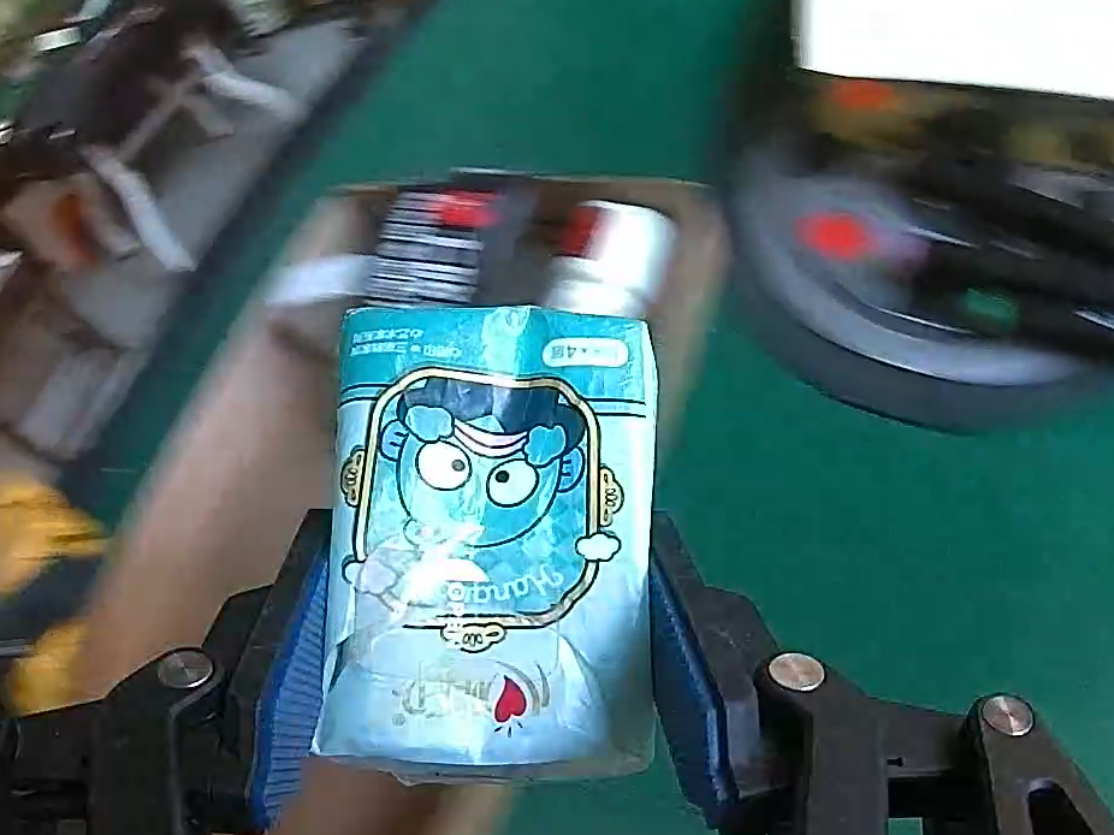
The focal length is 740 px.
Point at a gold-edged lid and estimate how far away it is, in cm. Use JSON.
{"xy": [1048, 12], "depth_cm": 26.3}
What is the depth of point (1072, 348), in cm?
20.3
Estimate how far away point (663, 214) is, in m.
0.292
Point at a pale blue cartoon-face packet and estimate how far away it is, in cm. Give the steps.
Pixel: (495, 542)
Endpoints: (330, 542), (651, 546)
Size in the image = √((651 − 330)² + (546 − 542)²) = 321 px
Actual size ≈ 4.8 cm
Depth = focal length × actual size ÷ size in the image = 740 × 4.8 ÷ 321 = 11.1 cm
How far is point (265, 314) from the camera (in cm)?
36.5
